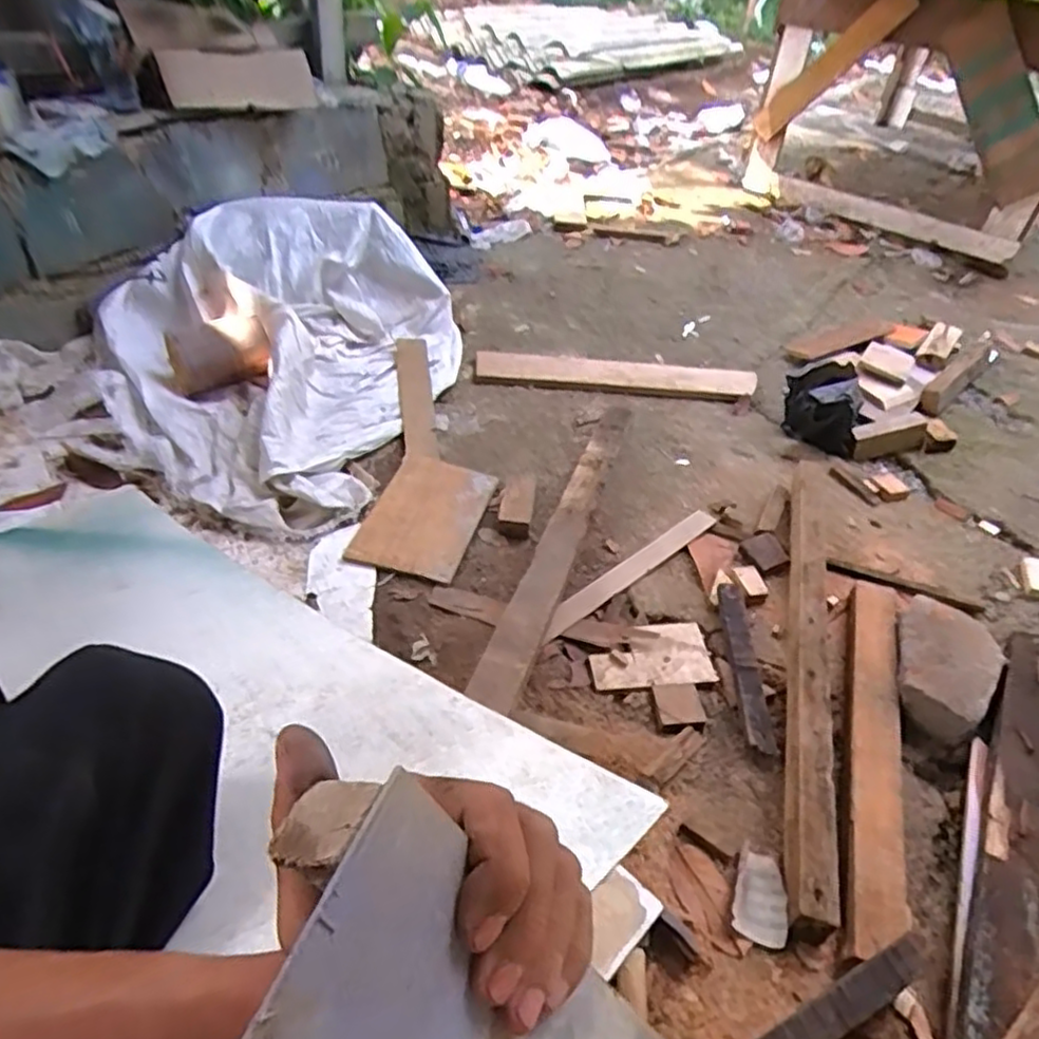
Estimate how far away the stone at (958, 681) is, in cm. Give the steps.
Opposite edges: (948, 605), (948, 748)
Real span ≈ 19.8 cm
Apparent span = 748 − 605 = 143 px
Focal length ≈ 720 px
Distance = focal length × real span / apparent span = 720 × 19.8 / 143 = 99.7 cm
